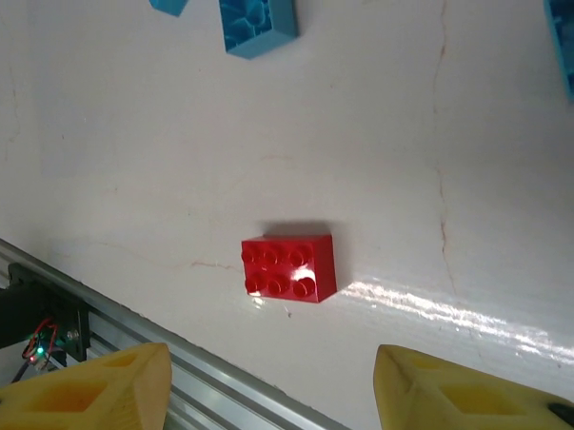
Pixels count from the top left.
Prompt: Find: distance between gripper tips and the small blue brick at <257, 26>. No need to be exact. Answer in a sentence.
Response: The small blue brick at <257, 26> is located 6 inches from the end effector's fingertips.

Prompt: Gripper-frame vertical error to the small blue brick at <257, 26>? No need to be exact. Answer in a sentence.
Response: The up/down offset of the small blue brick at <257, 26> from the tool axis, in the gripper's own frame, is 3 inches up.

